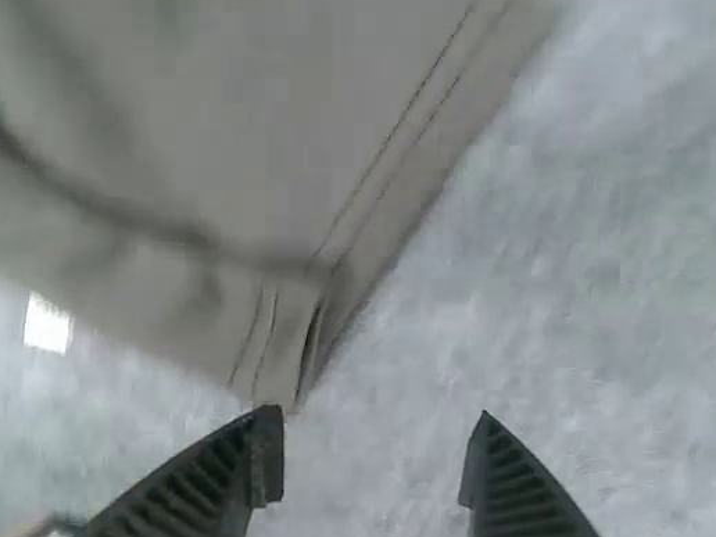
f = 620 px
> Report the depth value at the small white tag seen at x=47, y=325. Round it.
~20 cm
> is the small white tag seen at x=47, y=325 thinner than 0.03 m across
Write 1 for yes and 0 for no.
1
